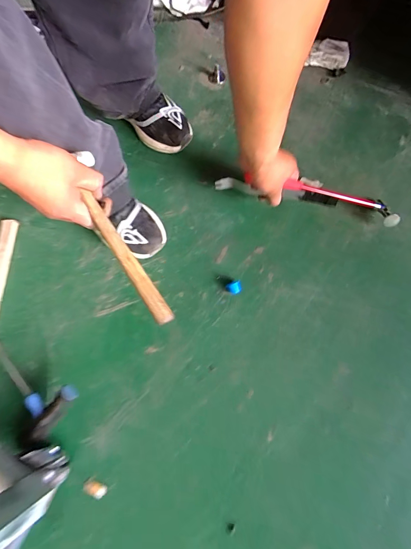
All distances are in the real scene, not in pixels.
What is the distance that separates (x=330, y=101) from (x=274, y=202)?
35.3cm

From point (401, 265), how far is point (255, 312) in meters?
0.309

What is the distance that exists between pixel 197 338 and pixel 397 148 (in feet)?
2.014

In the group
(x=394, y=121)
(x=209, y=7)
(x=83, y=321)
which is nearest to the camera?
(x=83, y=321)

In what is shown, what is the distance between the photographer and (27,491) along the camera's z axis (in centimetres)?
38.2

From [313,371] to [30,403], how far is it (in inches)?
19.16

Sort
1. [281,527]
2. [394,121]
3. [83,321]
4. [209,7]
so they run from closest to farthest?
[281,527] < [83,321] < [394,121] < [209,7]

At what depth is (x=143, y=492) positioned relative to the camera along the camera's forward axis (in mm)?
492

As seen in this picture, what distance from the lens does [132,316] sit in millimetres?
591

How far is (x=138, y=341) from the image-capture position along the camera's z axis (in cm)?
57.7

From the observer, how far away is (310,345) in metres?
0.558

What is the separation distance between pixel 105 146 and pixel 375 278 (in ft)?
1.894

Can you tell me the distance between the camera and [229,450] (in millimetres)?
497

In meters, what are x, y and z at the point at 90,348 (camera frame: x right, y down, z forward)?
(-0.216, 0.138, 0.566)

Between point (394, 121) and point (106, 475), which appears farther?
point (394, 121)

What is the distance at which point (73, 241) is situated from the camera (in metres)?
0.635

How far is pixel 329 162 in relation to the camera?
26.08 inches

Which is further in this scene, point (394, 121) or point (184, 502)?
point (394, 121)

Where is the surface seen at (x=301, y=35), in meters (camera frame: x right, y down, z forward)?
(0.101, -0.252, 0.320)

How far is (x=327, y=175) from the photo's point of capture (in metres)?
0.649

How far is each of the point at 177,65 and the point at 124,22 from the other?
0.304 metres

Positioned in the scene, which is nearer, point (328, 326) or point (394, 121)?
point (328, 326)

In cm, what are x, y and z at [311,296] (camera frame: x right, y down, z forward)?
(20.2, 4.3, 57.7)
